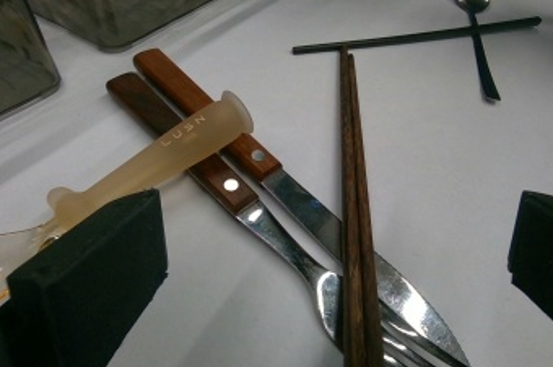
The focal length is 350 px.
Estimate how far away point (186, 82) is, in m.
0.172
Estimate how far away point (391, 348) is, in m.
0.120
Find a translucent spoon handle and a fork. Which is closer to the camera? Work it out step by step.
Translucent spoon handle: pixel (218, 124), depth ≈ 14.1 cm
Fork: pixel (413, 354), depth ≈ 12.0 cm
Depths: 12.0 < 14.1
Closer: fork
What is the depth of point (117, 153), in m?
0.156
